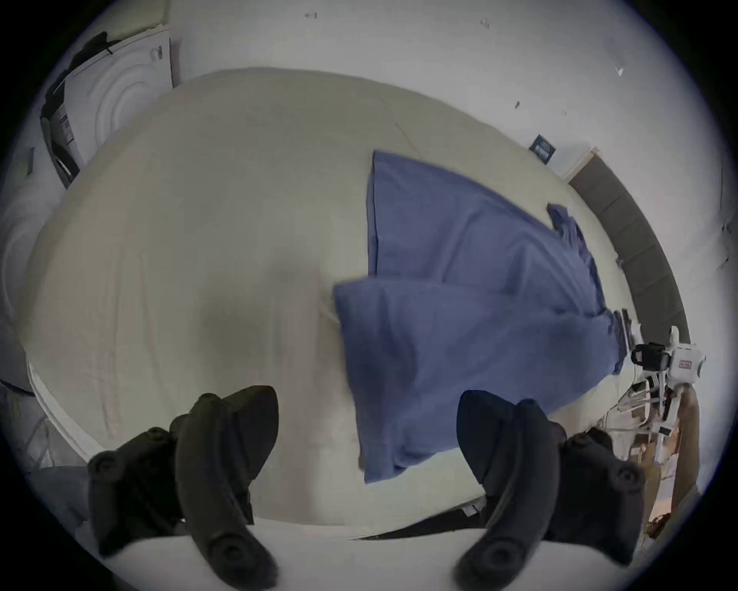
camera proximity the spot at pixel 518,241 vs the spot at pixel 272,365 ... The spot at pixel 272,365.
the spot at pixel 208,332 distance from lens ... 14.1 centimetres.
the spot at pixel 298,194 vs the spot at pixel 215,221 closest ... The spot at pixel 215,221.
measured distance the spot at pixel 340,270 to the spot at pixel 298,194 ... 10.4 centimetres.
further back: the spot at pixel 340,270 or the spot at pixel 454,151 ... The spot at pixel 454,151.
distance between the spot at pixel 215,221 and the spot at pixel 518,241 ... 40.2 centimetres.
Euclidean the spot at pixel 208,332–the spot at pixel 454,151 ... 51.3 centimetres.
